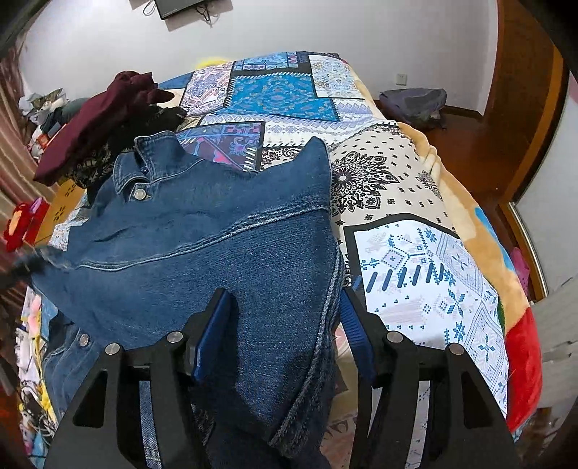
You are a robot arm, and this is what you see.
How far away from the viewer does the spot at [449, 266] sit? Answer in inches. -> Depth: 5in.
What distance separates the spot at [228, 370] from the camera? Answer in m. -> Depth: 0.10m.
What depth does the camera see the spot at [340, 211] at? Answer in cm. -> I'd say 18cm.
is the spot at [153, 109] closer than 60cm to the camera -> yep
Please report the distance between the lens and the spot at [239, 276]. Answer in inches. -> Its depth is about 5in.
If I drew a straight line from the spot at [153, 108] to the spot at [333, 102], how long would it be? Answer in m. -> About 0.38m.
